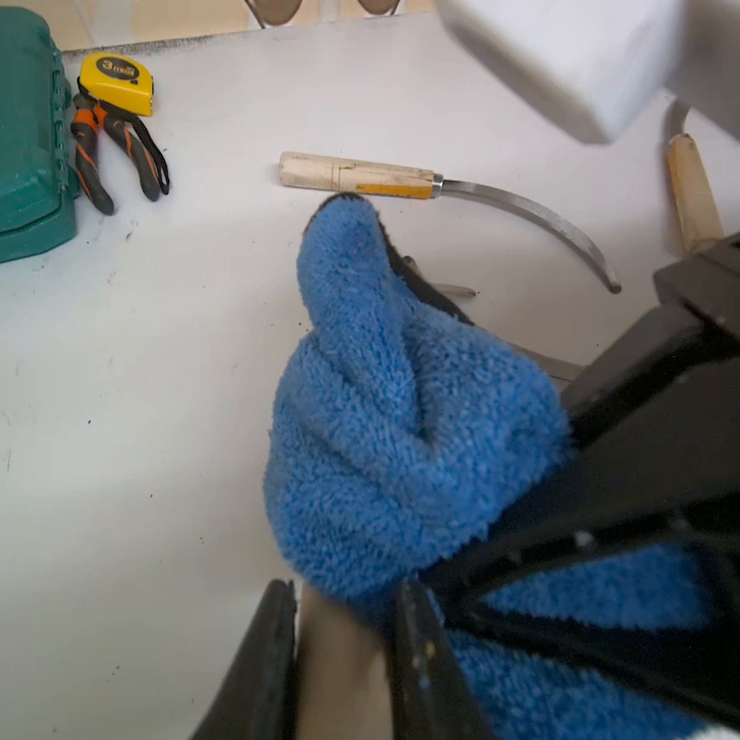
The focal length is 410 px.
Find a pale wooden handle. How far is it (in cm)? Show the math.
Pixel: (304, 171)
Opposite edges: (279, 167), (433, 185)
Size in pixels = √((433 - 279)² + (185 - 167)²) = 155 px
Actual size ≈ 12.8 cm
Distance = focal length × actual size / size in pixels = 410 × 12.8 / 155 = 33.9 cm
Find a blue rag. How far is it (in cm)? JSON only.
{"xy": [423, 425], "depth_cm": 8.7}
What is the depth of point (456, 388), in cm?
8.7
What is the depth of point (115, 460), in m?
0.25
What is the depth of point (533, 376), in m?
0.09
